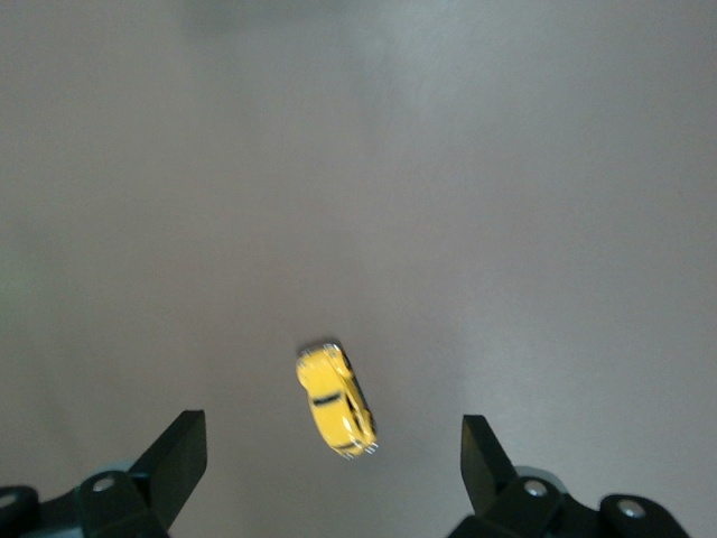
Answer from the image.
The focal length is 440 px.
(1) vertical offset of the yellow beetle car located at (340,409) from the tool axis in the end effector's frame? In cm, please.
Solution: down: 7.9 centimeters
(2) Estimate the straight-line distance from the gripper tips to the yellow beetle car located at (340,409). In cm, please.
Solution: 23.3 centimeters
